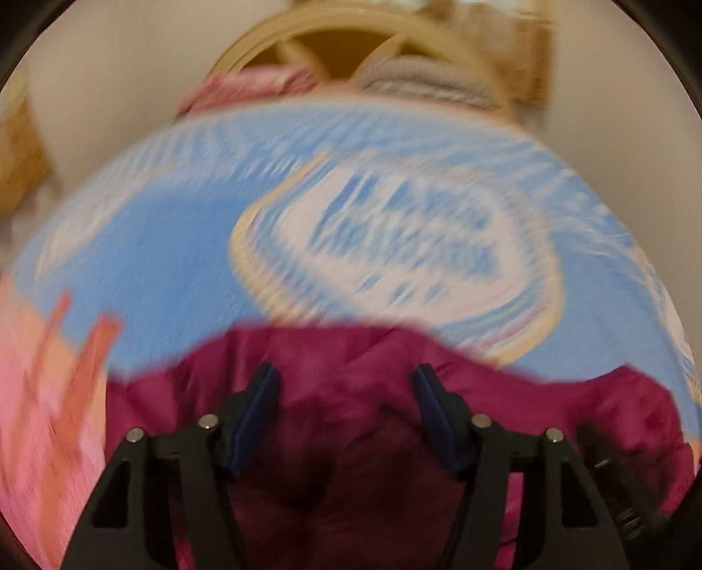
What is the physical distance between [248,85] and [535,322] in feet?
3.704

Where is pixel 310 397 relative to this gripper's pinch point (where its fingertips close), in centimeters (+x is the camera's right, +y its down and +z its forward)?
(-1.4, 1.2, -1.6)

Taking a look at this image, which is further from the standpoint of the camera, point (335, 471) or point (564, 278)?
point (564, 278)

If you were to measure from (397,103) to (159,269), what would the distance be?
74.0 cm

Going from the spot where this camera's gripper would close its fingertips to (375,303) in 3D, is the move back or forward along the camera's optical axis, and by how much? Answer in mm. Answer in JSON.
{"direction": "forward", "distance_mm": 39}

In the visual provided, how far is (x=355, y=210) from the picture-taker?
23.5cm

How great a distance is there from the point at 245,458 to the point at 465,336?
0.466 ft

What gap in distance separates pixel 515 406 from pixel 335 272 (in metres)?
0.147

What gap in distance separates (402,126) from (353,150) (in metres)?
0.187

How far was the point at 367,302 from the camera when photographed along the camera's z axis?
170 mm

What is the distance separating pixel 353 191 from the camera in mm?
258

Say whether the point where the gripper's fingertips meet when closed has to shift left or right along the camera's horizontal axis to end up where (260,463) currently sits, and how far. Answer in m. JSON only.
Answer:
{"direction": "left", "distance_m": 0.036}

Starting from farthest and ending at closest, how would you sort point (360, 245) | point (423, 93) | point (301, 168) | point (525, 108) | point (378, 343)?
point (525, 108) → point (423, 93) → point (301, 168) → point (360, 245) → point (378, 343)

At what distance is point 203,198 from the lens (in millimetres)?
262

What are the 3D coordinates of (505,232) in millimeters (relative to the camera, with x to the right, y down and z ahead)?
(164, -64, 223)

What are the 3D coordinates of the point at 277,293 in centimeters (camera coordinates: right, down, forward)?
(-4.3, -0.2, 17.4)

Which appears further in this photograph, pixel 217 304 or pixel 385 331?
pixel 217 304

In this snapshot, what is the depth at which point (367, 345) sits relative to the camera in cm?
13.4

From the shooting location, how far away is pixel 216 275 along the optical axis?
0.185 m

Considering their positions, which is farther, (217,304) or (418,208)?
(418,208)

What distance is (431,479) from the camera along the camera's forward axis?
0.089 metres

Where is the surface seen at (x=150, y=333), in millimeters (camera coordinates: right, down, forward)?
(-137, 26, 151)

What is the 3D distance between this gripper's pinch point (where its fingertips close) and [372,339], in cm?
2.1

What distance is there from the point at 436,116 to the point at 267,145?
0.434 metres

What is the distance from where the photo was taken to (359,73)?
37.89 inches

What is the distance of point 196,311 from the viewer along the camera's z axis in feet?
0.538

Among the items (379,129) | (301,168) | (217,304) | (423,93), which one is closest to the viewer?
(217,304)
